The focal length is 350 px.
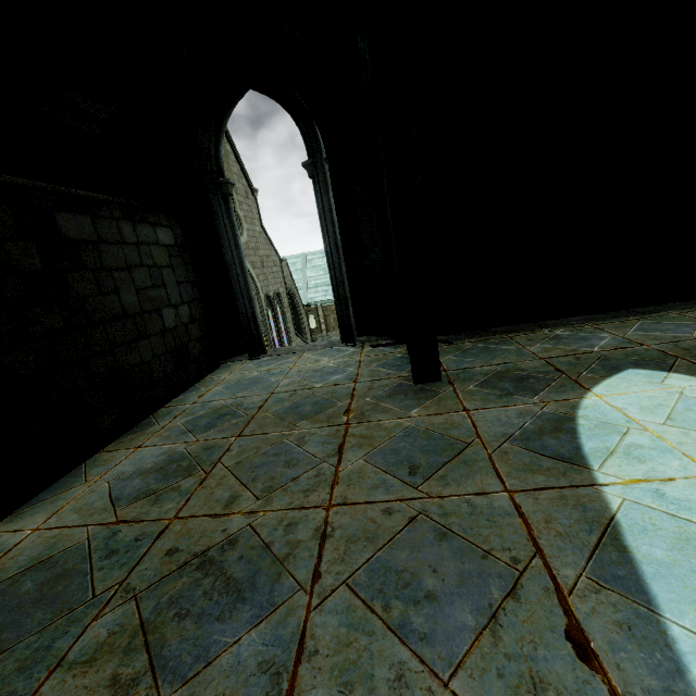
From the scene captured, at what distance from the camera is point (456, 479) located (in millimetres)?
2488

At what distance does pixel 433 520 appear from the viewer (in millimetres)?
2154

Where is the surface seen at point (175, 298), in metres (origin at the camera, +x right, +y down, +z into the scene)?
(-2.89, -0.83, 5.84)

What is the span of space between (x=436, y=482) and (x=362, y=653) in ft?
3.93

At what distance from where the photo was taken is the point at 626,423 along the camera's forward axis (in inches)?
109

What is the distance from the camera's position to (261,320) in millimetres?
23375

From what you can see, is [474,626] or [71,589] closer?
[474,626]

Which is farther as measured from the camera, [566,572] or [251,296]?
[251,296]

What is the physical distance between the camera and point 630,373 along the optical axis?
361cm

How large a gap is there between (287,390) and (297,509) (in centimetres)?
255

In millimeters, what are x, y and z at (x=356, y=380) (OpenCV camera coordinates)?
(114, 447, 4852)

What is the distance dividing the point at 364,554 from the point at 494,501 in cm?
89

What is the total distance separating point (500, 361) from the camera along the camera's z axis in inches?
180

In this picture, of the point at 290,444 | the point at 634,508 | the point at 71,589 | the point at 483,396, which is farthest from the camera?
the point at 483,396

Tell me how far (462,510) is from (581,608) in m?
0.74

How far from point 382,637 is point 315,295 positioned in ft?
134

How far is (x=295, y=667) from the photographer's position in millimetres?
1495

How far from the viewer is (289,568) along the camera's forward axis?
6.54 ft

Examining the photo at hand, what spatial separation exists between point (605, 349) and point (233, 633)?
4.82 metres

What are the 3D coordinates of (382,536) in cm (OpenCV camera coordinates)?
(21, 114, 210)

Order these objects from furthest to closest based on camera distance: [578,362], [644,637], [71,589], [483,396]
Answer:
[578,362], [483,396], [71,589], [644,637]

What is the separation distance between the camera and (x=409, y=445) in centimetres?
302
